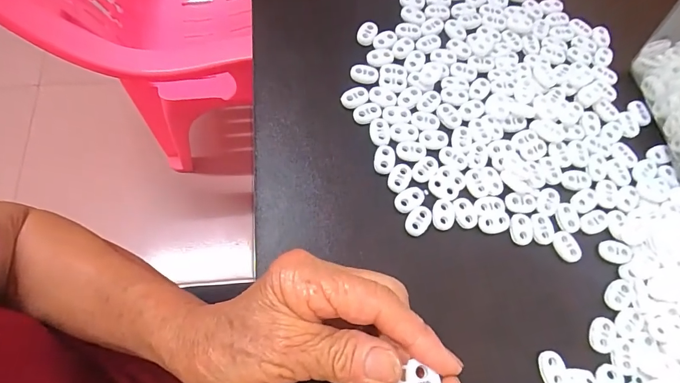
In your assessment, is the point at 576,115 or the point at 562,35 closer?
the point at 576,115

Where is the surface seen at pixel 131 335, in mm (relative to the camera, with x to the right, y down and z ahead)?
(-115, 79, 214)

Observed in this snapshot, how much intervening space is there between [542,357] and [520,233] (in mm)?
81

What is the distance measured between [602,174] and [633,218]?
38 millimetres

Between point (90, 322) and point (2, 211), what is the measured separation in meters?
0.113

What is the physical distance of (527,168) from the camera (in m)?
0.289

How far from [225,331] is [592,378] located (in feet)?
0.751

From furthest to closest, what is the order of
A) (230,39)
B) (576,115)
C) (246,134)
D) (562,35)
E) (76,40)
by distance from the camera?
(246,134) > (230,39) > (76,40) > (562,35) > (576,115)

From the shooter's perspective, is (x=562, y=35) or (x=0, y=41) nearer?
(x=562, y=35)

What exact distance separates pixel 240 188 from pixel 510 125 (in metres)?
0.881

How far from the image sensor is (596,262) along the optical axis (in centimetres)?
27.6

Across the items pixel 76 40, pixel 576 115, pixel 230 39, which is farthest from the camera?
pixel 230 39

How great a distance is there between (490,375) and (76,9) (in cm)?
84.0

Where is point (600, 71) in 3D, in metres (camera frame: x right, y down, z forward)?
(0.225, -0.103, 0.335)

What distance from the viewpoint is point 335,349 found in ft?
0.576

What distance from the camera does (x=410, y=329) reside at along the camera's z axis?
6.77 inches

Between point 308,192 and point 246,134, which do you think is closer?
point 308,192

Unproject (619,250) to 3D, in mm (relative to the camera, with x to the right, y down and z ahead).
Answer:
(199, 42, 276)

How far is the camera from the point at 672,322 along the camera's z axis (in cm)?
25.3

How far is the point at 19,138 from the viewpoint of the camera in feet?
4.141

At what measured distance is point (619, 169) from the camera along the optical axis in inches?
11.85

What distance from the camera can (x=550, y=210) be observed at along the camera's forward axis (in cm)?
28.3

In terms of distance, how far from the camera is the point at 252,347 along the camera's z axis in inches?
6.80
